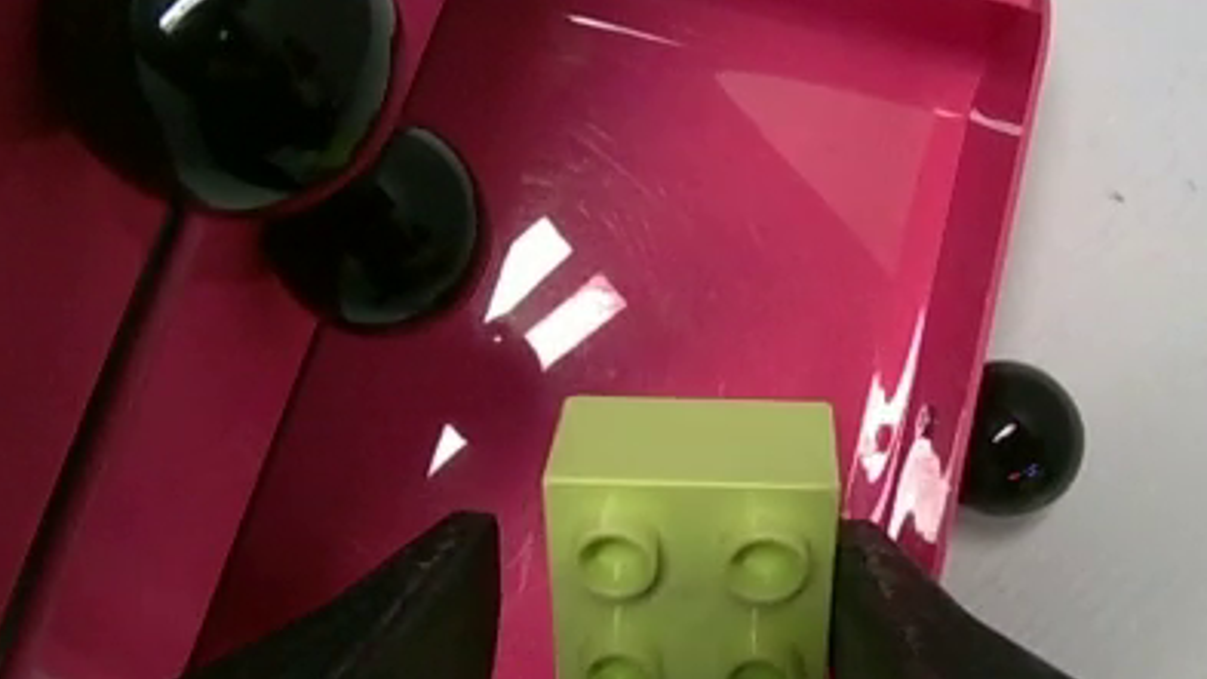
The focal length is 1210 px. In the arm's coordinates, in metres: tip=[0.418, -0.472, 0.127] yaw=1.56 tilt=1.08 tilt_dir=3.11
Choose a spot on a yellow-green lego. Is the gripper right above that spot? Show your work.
Yellow-green lego: at (689, 551)
Going straight down, the gripper lands at: (658, 543)
Gap right in the picture ≈ 0.003 m
Gap up in the picture ≈ -0.002 m
Picture right, in the arm's axes = (cos(yaw), sin(yaw)) = (cos(1.56), sin(1.56)) = (0.011, 1.000)
Picture up, in the arm's axes = (-sin(yaw), cos(yaw)) = (-1.000, 0.011)
Move = gap right * picture right + gap up * picture up = 0.003 * (0.011, 1.000) + (-0.002) * (-1.000, 0.011) = (0.002, 0.003) m
Target = tip + move = (0.418, -0.472) + (0.002, 0.003) = (0.420, -0.469) m
Distance to move = sqrt(0.002^2 + 0.003^2) = 0.004 m
Lined up (within 0.02 m)? 0.004 < 0.02, so yes
